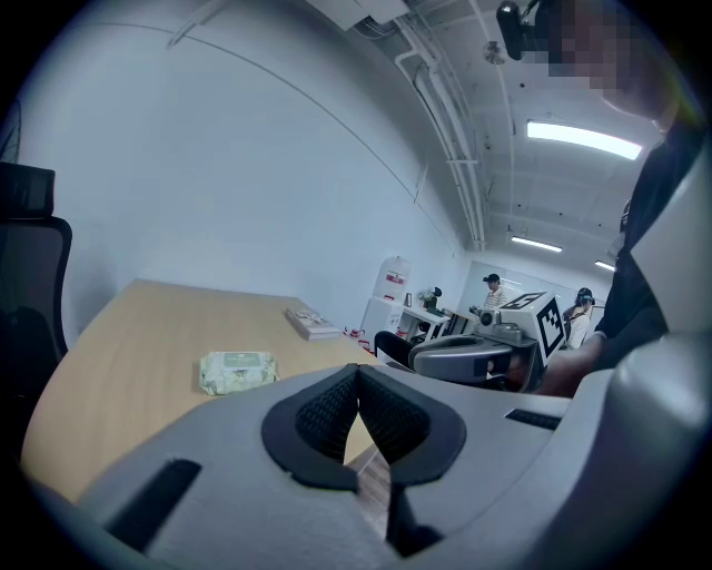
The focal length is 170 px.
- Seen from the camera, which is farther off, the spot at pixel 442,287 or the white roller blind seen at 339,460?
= Not in the image.
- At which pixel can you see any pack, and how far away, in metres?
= 238,371, 0.3 meters
